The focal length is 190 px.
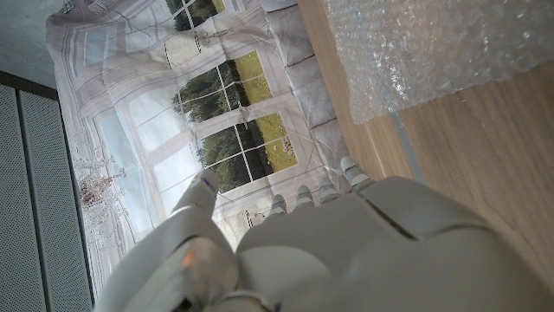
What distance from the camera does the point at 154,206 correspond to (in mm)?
563

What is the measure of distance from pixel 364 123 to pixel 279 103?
0.257 m

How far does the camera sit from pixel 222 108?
1.751 feet

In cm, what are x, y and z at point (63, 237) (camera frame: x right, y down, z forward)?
(-118.3, 39.4, 108.9)

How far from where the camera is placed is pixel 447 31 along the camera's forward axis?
0.145 metres

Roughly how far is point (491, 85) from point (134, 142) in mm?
719

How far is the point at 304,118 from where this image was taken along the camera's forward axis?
20.77 inches

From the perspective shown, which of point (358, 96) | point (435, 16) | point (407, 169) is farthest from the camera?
point (358, 96)

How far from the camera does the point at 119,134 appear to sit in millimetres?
590

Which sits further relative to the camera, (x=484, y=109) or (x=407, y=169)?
(x=407, y=169)

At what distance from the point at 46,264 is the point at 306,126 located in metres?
1.465

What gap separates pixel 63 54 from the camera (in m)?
0.658

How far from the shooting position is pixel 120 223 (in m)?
0.595

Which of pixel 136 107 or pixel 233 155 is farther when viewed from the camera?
pixel 136 107

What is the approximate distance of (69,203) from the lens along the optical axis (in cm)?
117.0

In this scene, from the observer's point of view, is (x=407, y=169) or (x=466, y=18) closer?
(x=466, y=18)

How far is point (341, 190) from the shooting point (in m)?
0.492

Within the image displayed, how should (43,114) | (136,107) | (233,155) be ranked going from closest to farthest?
(233,155), (136,107), (43,114)

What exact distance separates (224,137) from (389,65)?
15.42 inches

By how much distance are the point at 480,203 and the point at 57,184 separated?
175.8 cm

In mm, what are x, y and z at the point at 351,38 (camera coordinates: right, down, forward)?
(117, -169, 289)

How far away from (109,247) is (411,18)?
83.7 cm

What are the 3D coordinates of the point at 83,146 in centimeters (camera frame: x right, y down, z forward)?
(-61.2, -4.2, 62.2)
